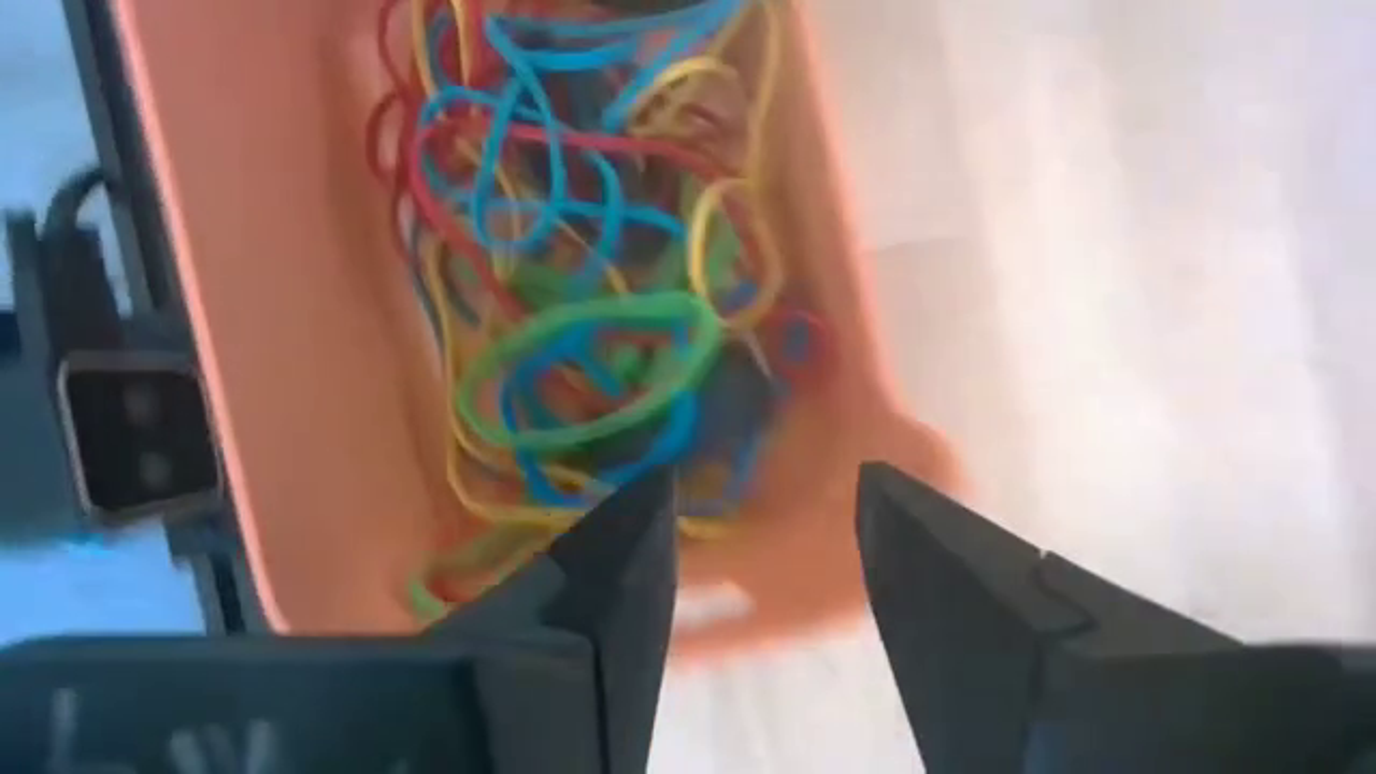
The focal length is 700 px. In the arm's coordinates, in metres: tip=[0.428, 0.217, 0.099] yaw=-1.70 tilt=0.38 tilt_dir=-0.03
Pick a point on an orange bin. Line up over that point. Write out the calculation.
Orange bin: at (254, 76)
Where the gripper would land: (734, 455)
Offset right in the image ≈ -0.114 m
Offset up in the image ≈ 0.091 m
Image right, in the arm's axes = (cos(yaw), sin(yaw)) = (cos(-1.70), sin(-1.70)) = (-0.129, -0.992)
Image up, in the arm's axes = (-sin(yaw), cos(yaw)) = (0.992, -0.129)
Move = offset right * image right + offset up * image up = -0.114 * (-0.129, -0.992) + 0.091 * (0.992, -0.129) = (0.105, 0.101) m
Target = tip + move = (0.428, 0.217) + (0.105, 0.101) = (0.533, 0.318) m
Distance to move = sqrt(0.105^2 + 0.101^2) = 0.146 m
Already lined up (within 0.02 m)? 0.146 >= 0.02, so no
